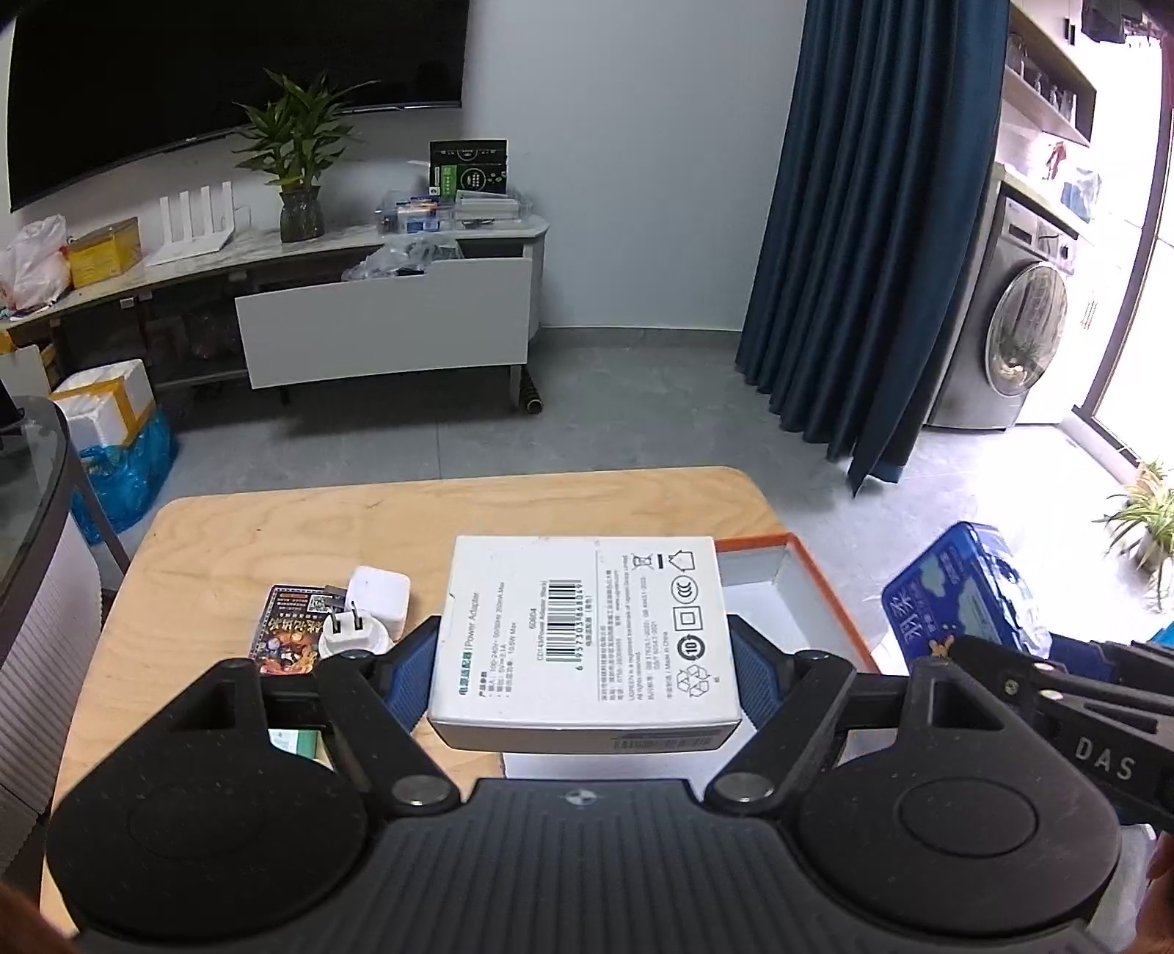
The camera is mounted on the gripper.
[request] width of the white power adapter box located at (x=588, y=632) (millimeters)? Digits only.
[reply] 73
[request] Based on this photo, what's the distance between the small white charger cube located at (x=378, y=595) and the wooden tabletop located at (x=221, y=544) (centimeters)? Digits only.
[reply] 18.5
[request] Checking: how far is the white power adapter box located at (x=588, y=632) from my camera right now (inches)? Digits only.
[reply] 5.2
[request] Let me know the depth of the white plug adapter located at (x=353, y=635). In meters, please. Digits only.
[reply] 0.264
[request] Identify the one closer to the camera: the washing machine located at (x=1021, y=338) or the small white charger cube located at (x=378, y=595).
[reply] small white charger cube
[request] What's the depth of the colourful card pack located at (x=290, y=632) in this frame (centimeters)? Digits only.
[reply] 31.2
